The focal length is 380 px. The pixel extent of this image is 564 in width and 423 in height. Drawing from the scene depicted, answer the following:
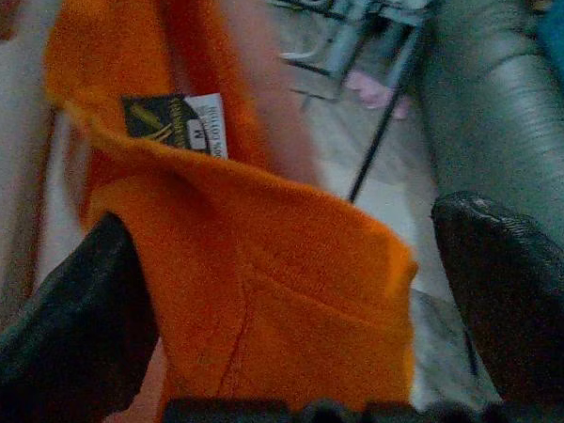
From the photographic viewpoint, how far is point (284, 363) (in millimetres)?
76

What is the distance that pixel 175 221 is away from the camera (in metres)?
0.075

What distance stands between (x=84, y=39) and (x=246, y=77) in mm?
41

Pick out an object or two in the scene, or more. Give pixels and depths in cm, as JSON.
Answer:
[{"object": "orange shirt", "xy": [262, 291], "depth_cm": 7.7}]

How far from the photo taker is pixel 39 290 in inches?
2.44

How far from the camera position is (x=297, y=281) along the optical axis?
7.5 cm

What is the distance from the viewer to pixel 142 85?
98 mm

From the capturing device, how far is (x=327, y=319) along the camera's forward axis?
0.074 m

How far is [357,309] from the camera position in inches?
2.91

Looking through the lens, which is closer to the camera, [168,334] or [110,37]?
[168,334]

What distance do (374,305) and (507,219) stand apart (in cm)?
3.2

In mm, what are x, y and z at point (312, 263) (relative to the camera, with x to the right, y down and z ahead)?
(6, 10, 75)

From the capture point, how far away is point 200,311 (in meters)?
0.076

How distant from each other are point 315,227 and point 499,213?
3.9 centimetres

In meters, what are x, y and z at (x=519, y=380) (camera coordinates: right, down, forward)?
(0.044, 0.031, 0.071)

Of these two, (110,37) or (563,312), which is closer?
(563,312)
